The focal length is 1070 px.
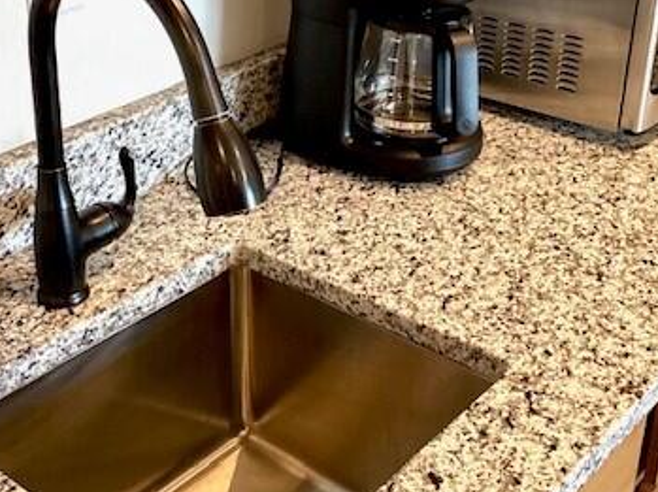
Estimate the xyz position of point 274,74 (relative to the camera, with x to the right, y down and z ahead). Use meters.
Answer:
(-0.07, -0.21, 1.30)

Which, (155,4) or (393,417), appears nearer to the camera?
(155,4)

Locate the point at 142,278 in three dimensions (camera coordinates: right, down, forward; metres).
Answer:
(-0.18, 0.03, 1.04)

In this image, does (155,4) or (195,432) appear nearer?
(155,4)

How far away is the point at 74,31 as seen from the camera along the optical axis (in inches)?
41.5

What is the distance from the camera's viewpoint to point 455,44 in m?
1.10

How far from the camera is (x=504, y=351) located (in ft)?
3.09

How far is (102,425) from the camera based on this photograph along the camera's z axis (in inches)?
42.1

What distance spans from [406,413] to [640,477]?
251 mm

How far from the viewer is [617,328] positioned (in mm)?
977

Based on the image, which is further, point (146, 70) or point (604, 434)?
point (146, 70)

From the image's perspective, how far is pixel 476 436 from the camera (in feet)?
2.80

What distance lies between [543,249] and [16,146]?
1.77ft

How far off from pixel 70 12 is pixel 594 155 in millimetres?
638

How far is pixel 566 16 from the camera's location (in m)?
1.28

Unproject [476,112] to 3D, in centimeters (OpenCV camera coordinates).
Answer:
(16, -15, 119)

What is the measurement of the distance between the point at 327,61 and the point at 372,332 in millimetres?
327

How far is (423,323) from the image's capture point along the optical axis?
0.98 m

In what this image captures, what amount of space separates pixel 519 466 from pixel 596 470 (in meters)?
0.11

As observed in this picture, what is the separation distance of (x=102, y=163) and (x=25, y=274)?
0.48 feet

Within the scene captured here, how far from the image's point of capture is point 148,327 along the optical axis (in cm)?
105
